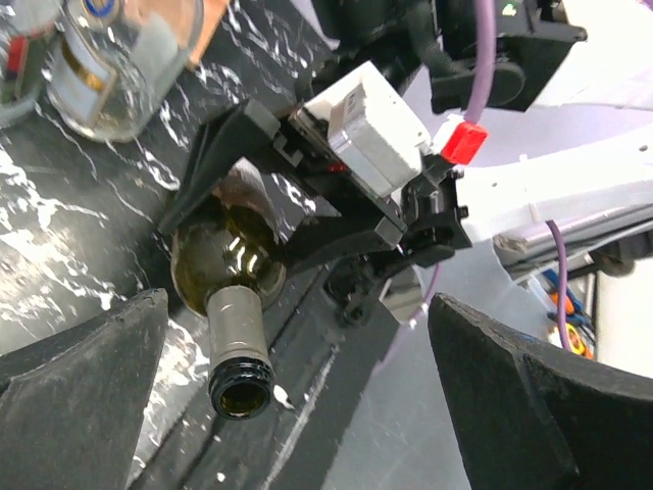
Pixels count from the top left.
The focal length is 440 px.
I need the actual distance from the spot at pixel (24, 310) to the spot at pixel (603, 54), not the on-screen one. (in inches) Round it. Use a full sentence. In the real scene, the spot at pixel (24, 310) and the spot at pixel (603, 54) are separated by 17 in, point to point.
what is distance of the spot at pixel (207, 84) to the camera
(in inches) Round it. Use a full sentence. Looking through the camera, the spot at pixel (207, 84) is about 20 in away.
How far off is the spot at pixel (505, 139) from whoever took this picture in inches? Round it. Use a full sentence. Seen from the camera, the spot at pixel (505, 139) lies at a depth of 28 in.
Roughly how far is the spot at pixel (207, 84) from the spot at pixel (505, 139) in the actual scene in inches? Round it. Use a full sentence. A string stretched from the spot at pixel (207, 84) to the spot at pixel (505, 139) would measure 19 in.
